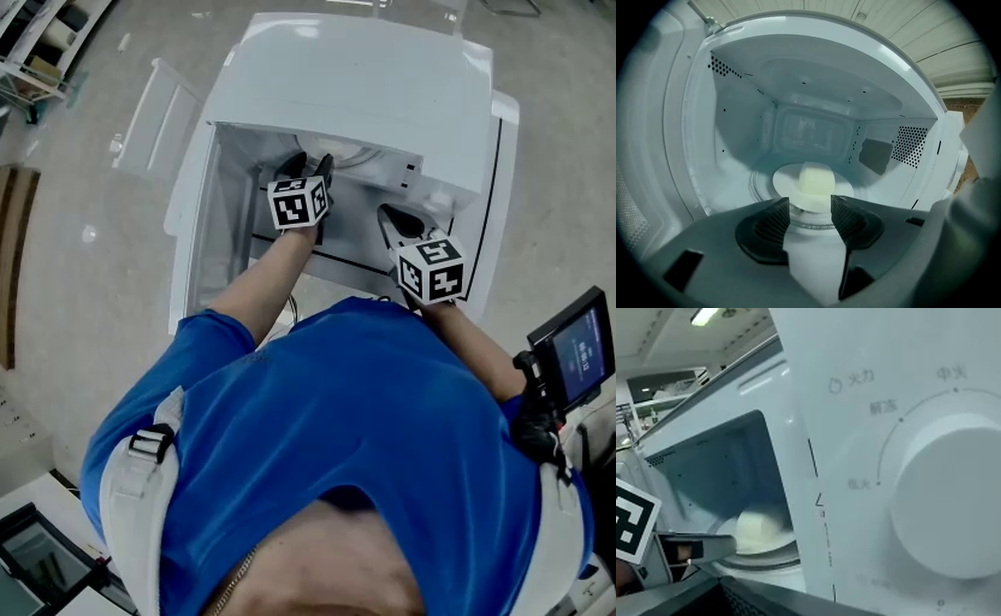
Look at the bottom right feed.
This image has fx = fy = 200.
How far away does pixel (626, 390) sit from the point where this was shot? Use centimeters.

Approximately 265 cm

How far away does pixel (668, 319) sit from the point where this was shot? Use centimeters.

Approximately 188 cm

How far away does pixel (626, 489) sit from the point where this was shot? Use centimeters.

Approximately 13 cm

